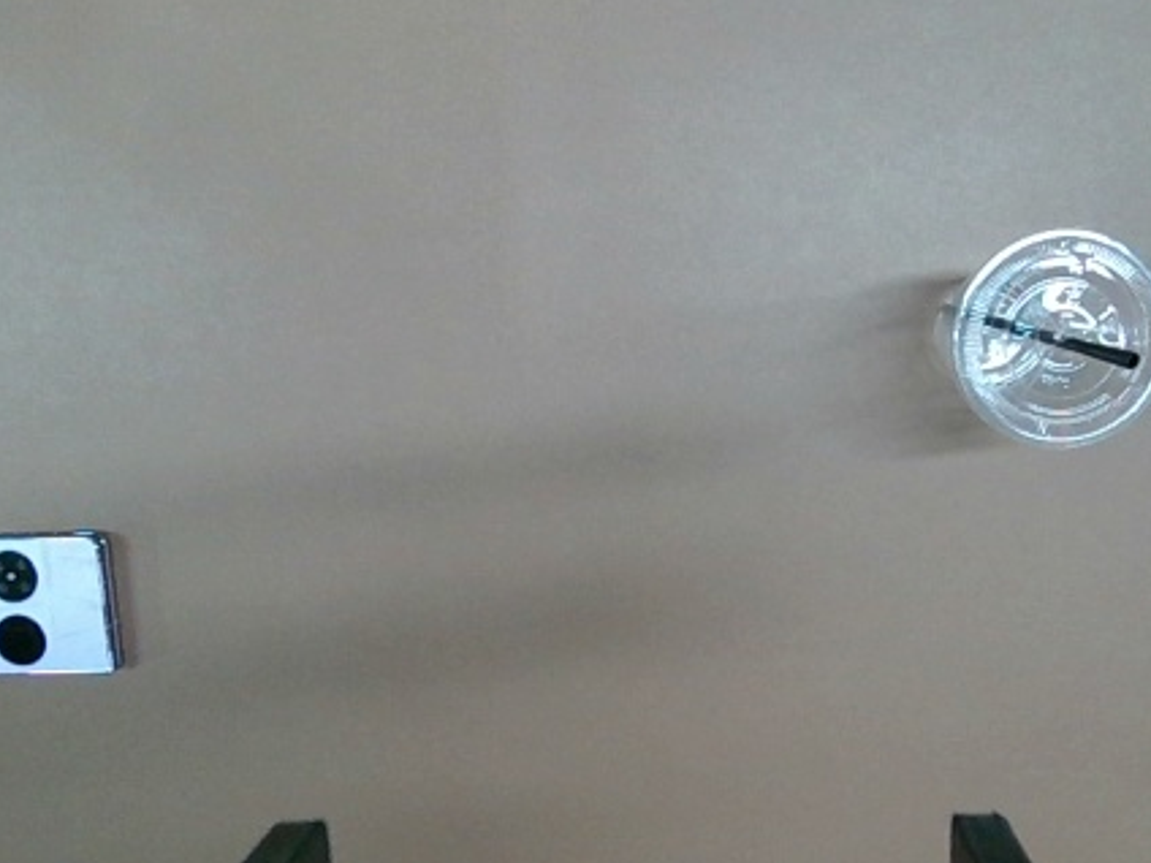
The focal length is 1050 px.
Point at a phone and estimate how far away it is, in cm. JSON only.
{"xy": [50, 622], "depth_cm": 62.4}
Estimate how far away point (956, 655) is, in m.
0.633
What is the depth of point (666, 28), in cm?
58.3
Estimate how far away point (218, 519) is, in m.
0.632
